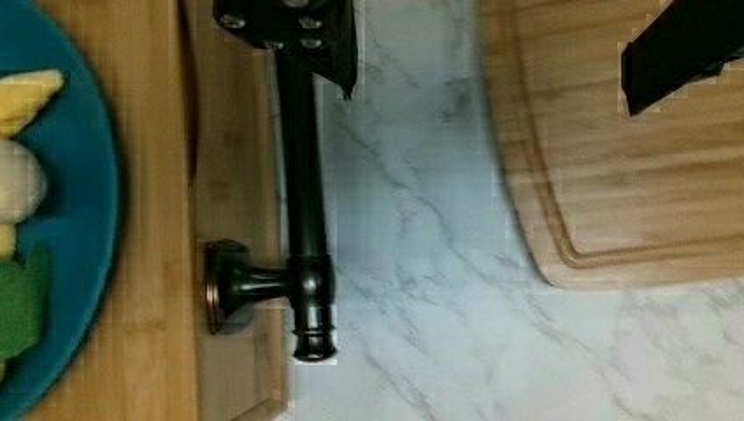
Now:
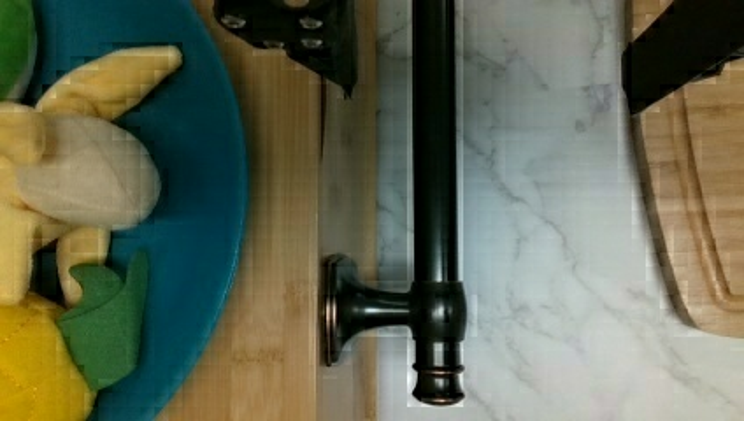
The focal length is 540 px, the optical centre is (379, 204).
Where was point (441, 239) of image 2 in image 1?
[309, 219]
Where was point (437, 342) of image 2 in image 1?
[310, 308]
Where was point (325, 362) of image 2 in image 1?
[210, 331]
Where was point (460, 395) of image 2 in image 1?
[333, 352]
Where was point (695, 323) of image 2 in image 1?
[548, 279]
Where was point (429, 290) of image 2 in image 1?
[301, 264]
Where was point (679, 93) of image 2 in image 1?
[521, 83]
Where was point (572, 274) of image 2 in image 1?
[449, 247]
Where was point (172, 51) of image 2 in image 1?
[54, 74]
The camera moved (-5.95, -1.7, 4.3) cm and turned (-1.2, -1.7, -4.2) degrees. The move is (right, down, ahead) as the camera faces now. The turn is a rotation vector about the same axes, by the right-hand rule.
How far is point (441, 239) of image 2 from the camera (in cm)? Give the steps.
Match in image 1: (309, 219)
Lens distortion: small
With the camera's turn undone = (309, 219) rotated by (1.2, 1.7, 4.2) degrees = (325, 203)
Disparity in x = 325 - 441 = -116 px
Pixels from centre = 325 - 379 = -54 px
Depth = (focal length * move right - pixels from centre * move ahead) / disparity = (540 * (-5.95) - (-54) * 4.3) / (-116) = (-3213 - (-232.2)) / (-116) = -2980.8 / (-116) = 25.7 cm
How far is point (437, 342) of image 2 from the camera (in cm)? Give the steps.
Match in image 1: (310, 308)
Lens distortion: small
With the camera's turn undone = (310, 308) rotated by (1.2, 1.7, 4.2) degrees = (319, 291)
Disparity in x = 319 - 437 = -118 px
Pixels from centre = 319 - 379 = -60 px
Depth = (focal length * move right - pixels from centre * move ahead) / disparity = (540 * (-5.95) - (-60) * 4.3) / (-118) = (-3213 - (-258)) / (-118) = -2955 / (-118) = 25.0 cm
